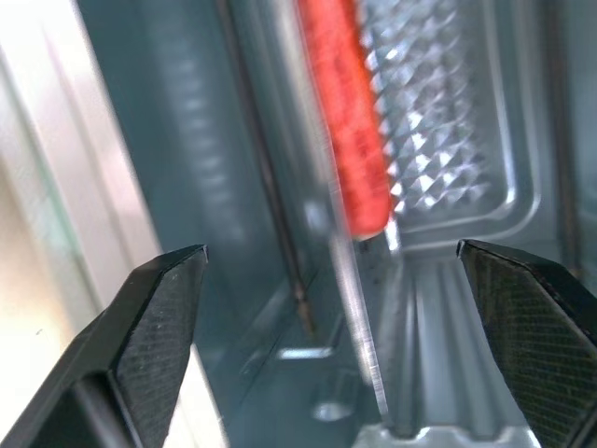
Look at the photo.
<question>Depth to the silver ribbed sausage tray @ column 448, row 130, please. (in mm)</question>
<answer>256 millimeters.</answer>
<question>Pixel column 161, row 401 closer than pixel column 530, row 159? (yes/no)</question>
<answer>Yes.</answer>
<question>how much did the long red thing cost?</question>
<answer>can't tell from the photo</answer>
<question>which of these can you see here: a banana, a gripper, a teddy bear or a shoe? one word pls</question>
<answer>gripper</answer>
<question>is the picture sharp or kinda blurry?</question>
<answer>kinda blurry</answer>
